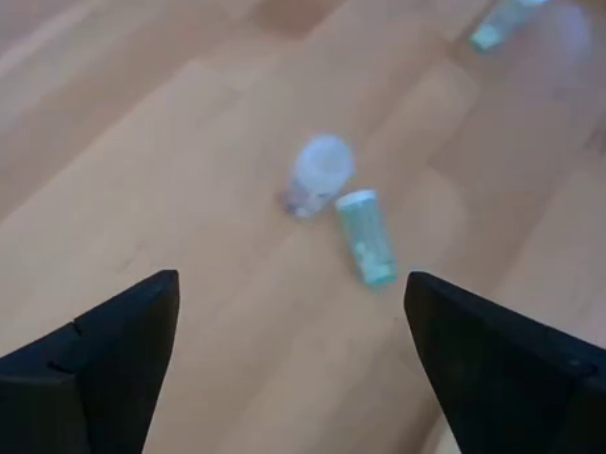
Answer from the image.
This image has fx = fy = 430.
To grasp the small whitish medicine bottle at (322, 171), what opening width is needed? To grasp the small whitish medicine bottle at (322, 171), the gripper must open about 32 mm.
